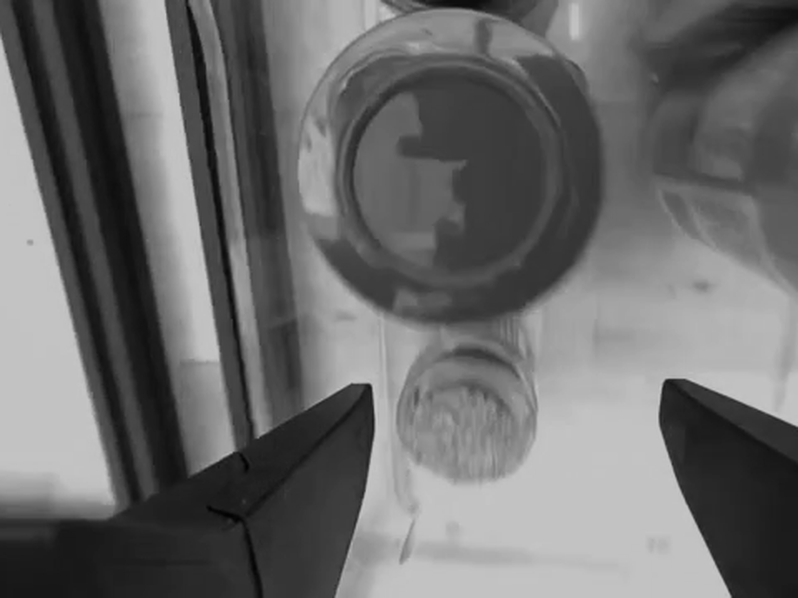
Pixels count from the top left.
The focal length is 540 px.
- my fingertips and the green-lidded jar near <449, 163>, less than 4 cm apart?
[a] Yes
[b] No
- b
